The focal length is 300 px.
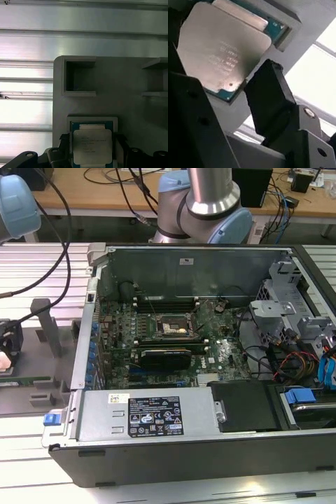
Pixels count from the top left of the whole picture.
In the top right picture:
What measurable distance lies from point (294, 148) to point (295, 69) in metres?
0.09

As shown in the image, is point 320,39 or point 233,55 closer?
point 233,55

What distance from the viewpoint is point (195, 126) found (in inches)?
2.95

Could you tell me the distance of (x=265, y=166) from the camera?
0.283ft

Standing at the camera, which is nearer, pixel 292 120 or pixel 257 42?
pixel 292 120

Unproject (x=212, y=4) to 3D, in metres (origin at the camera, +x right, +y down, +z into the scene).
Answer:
(-0.018, -0.036, 0.133)

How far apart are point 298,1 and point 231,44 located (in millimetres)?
40

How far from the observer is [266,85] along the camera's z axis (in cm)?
14.3

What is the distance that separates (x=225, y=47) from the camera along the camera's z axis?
0.14m

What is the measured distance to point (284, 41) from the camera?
0.15 metres

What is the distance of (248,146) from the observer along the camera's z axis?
8.9 cm

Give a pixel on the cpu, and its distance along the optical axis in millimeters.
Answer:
(222, 51), 147 millimeters

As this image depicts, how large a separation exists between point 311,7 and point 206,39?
55mm

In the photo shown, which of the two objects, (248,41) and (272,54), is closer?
(248,41)

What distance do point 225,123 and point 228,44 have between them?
6.6 centimetres

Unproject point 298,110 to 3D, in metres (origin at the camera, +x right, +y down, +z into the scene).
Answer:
(0.018, 0.010, 0.122)

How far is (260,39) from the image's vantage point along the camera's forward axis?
145 millimetres

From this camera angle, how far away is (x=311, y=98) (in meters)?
0.20
